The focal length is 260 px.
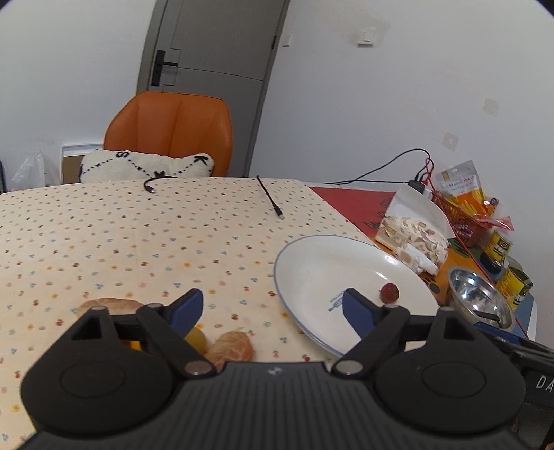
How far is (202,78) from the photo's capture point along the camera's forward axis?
141.0cm

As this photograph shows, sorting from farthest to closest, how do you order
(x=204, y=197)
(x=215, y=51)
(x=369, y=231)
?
(x=215, y=51)
(x=369, y=231)
(x=204, y=197)

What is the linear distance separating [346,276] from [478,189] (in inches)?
23.76

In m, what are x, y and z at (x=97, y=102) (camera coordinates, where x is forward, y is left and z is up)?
(1.152, 1.087, 0.789)

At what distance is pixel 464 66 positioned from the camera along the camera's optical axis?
56.5cm

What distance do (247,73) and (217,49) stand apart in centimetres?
28.1

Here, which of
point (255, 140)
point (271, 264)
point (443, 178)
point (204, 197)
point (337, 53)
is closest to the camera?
point (271, 264)

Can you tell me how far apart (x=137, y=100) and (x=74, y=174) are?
2.839 feet

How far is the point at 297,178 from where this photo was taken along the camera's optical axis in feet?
4.763

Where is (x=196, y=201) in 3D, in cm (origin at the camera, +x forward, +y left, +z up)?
(43.5, 13.7, 5.3)

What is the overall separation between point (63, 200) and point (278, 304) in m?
0.398

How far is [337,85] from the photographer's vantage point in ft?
3.616

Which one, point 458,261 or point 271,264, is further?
point 458,261

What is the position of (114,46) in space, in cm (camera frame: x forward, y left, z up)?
(100.9, 95.2, 110.0)

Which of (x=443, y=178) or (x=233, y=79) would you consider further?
(x=233, y=79)

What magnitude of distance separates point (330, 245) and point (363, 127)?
0.881 meters

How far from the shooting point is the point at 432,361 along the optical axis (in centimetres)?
5.4

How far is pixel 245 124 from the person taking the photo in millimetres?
1742

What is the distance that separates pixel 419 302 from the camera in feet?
0.916

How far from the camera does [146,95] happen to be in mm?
781

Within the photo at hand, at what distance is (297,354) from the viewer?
0.221m

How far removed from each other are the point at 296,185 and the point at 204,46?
1.349 m
